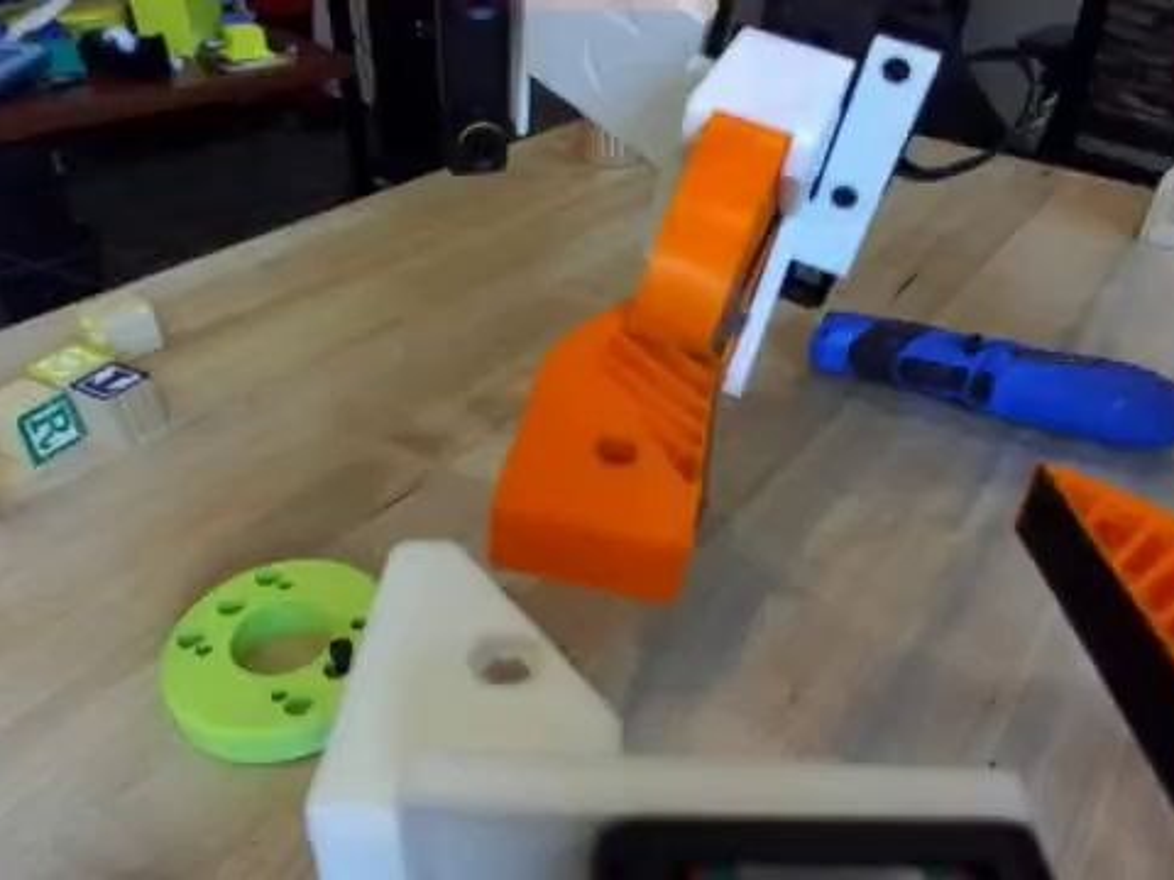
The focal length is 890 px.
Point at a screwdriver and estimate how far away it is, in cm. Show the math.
Pixel: (1077, 394)
Endpoints: (1019, 425), (1034, 350)
Apparent span = √((1034 − 1019)² + (425 − 350)²) = 76 px
Actual span ≈ 4.2 cm
Distance from the camera = focal length × actual span / apparent span = 890 × 4.2 / 76 = 49.2 cm
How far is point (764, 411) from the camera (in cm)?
52.4
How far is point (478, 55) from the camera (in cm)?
35.1
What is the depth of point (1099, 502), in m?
0.146
